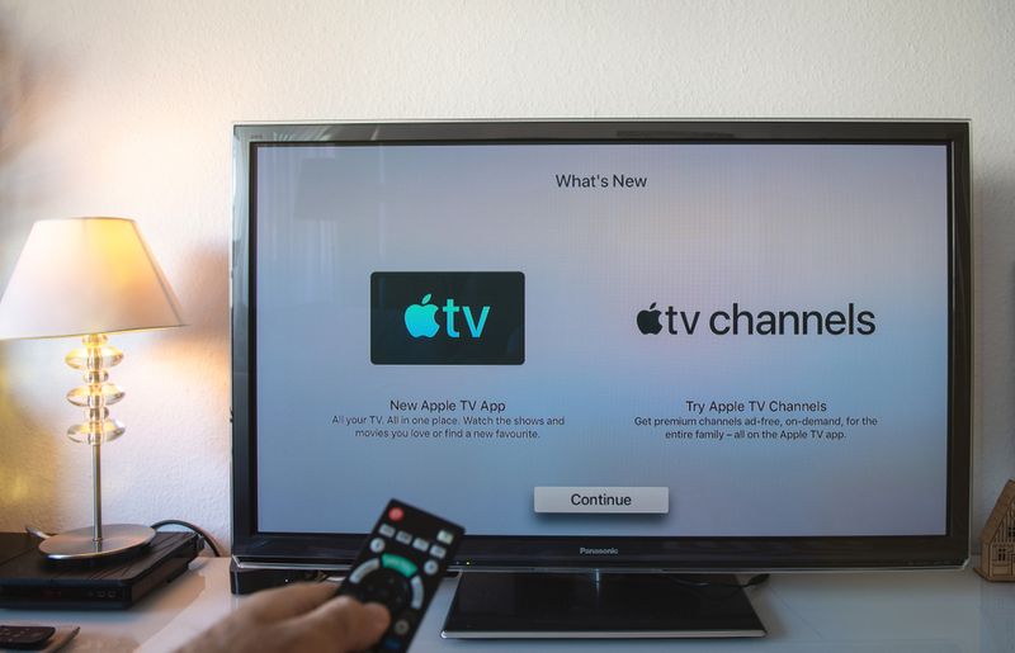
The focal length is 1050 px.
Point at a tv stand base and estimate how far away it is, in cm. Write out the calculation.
Pixel: (600, 606)
Edges: (451, 606), (753, 609)
Apparent size = √((753 - 451)² + (609 - 606)²) = 302 px
Physical size ≈ 41.1 cm
Distance = focal length × physical size / apparent size = 1050 × 41.1 / 302 = 142.9 cm
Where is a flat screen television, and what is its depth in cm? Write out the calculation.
Pixel: (608, 344)
Edges: (232, 334), (968, 349)
Apparent size = √((968 - 232)² + (349 - 334)²) = 736 px
Physical size ≈ 101.9 cm
Distance = focal length × physical size / apparent size = 1050 × 101.9 / 736 = 145.4 cm
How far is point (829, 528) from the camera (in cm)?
144.2
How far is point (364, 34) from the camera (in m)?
1.644
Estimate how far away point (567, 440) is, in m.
1.448
